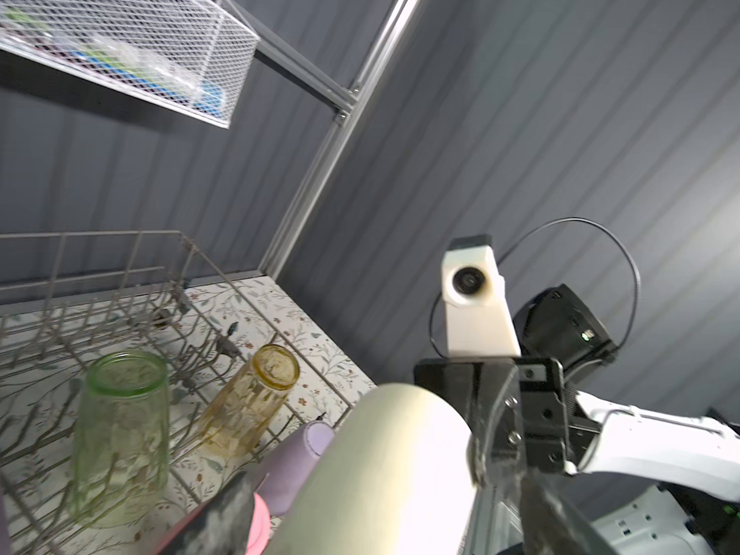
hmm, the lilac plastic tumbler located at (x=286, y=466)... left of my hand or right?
Left, judging by the image.
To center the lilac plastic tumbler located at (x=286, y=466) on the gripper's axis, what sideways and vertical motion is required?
The gripper should go 11.5 centimetres to the left and 25.8 centimetres down.
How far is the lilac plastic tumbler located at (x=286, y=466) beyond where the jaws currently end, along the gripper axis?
Still 20.6 centimetres.
